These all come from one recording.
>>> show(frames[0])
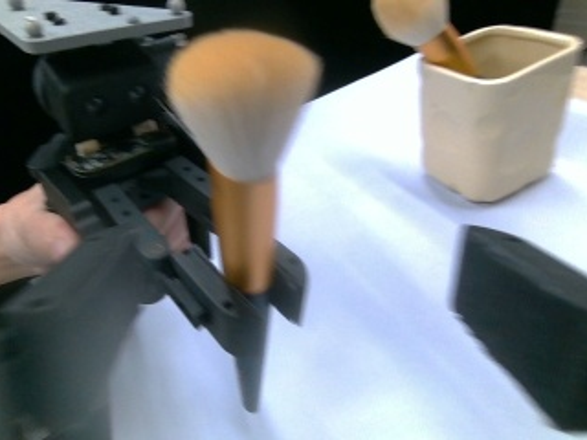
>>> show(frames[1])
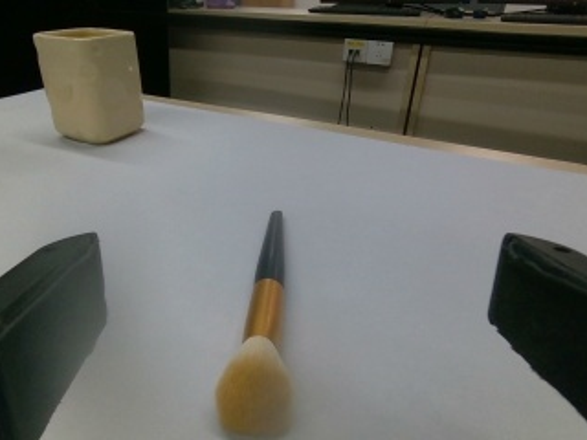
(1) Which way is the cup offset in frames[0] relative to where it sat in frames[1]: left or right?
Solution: Right.
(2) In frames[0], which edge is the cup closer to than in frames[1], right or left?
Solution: Right.
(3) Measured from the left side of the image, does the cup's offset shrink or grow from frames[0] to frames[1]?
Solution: Shrink.
